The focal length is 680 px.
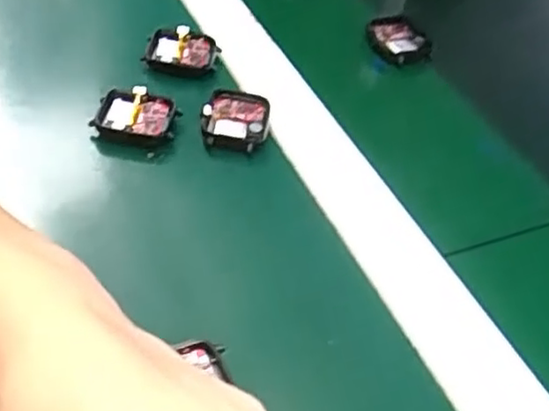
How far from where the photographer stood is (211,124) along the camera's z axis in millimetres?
387

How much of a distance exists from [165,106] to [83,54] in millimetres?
300

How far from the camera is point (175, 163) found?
382mm

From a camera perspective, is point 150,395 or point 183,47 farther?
point 183,47

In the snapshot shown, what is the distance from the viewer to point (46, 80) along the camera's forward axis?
2.145 ft

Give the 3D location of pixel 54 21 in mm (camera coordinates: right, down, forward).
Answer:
(-206, -172, 609)

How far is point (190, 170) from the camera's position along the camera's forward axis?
38.4cm

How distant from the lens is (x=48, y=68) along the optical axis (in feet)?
2.11

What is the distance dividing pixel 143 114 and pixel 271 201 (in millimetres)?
89

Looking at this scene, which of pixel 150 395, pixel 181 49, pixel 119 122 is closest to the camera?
pixel 150 395

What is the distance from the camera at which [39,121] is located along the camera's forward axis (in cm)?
68.1

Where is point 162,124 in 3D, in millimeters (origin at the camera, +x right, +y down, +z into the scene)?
(-64, -46, 381)

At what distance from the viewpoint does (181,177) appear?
1.257 ft

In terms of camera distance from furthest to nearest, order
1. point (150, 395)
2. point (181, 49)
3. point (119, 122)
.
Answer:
point (181, 49)
point (119, 122)
point (150, 395)

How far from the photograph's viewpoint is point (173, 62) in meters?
0.43

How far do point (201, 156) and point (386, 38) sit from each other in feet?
0.58

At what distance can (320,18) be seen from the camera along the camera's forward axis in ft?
1.84

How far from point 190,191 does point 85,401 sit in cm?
18.9

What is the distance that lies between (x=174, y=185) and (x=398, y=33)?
0.21 m

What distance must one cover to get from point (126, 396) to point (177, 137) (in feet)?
0.64

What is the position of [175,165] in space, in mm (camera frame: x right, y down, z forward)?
(-57, -23, 382)

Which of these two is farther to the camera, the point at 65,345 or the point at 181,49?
the point at 181,49

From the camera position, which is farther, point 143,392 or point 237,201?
point 237,201
